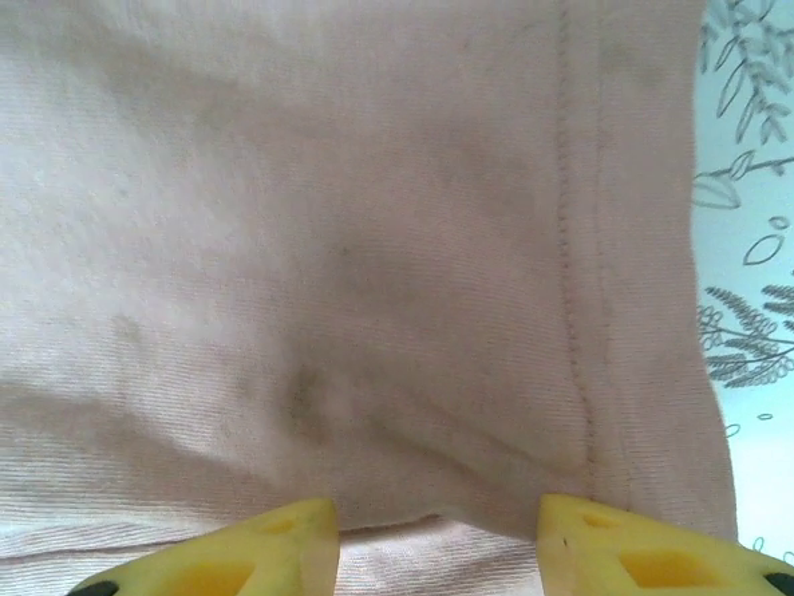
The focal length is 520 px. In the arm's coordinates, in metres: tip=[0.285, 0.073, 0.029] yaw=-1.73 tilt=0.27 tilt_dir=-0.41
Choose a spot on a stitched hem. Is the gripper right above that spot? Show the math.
Stitched hem: pixel (576, 268)
Going straight down, the gripper lands at: (435, 499)
Error right in the image ≈ 0.028 m
Error up in the image ≈ 0.043 m
Image right, in the arm's axes = (cos(yaw), sin(yaw)) = (cos(-1.73), sin(-1.73)) = (-0.159, -0.987)
Image up, in the arm's axes = (-sin(yaw), cos(yaw)) = (0.987, -0.159)
Move = error right × image right + error up × image up = 0.028 × (-0.159, -0.987) + 0.043 × (0.987, -0.159) = (0.038, -0.034) m
Goal = tip + move = (0.285, 0.073) + (0.038, -0.034) = (0.323, 0.039) m
Length of the move = √(0.038² + (-0.034)²) = 0.051 m
Lined up (within 0.02 m)? 0.051 ≥ 0.02, so no
